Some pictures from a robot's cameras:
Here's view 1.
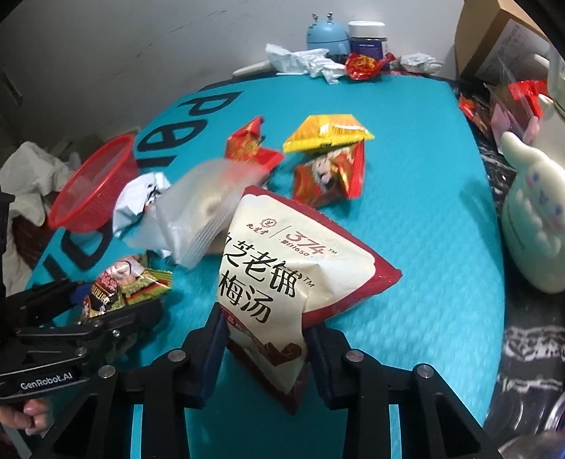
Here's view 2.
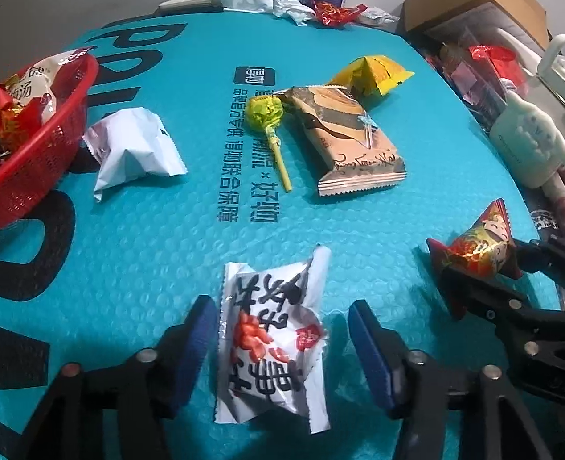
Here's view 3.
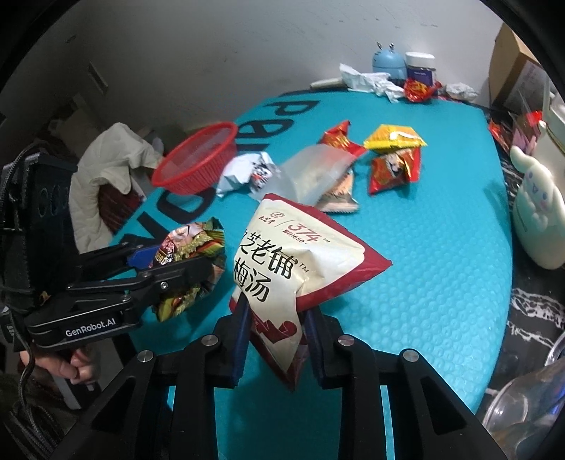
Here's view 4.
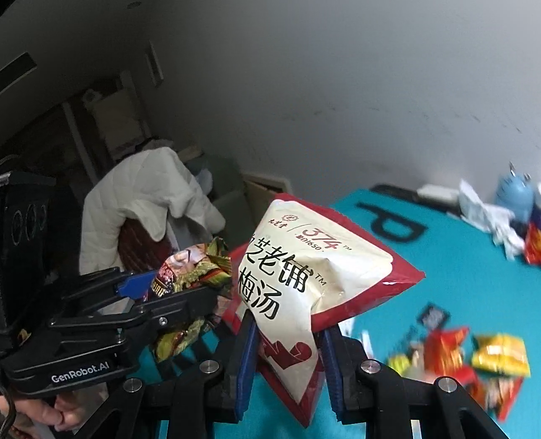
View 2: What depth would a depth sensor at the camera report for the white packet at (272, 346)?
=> Roughly 9.5 cm.
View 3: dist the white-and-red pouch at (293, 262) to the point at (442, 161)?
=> It's about 24.6 cm.
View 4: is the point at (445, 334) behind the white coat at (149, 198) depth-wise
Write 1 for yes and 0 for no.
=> 0
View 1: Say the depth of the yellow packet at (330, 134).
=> The yellow packet at (330, 134) sits about 18.4 cm away.
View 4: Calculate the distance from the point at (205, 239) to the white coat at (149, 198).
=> It comes to 24.2 cm.
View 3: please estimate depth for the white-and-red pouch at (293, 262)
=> Looks like 9.5 cm.
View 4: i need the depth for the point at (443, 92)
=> The point at (443, 92) sits about 39.1 cm away.
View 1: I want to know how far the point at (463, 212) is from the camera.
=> Maybe 14.3 cm.
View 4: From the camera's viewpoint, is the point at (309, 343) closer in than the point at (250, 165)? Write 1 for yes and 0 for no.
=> 1
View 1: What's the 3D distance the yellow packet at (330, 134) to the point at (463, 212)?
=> 12.2 cm
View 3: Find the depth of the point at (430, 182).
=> It's roughly 19.0 cm from the lens.
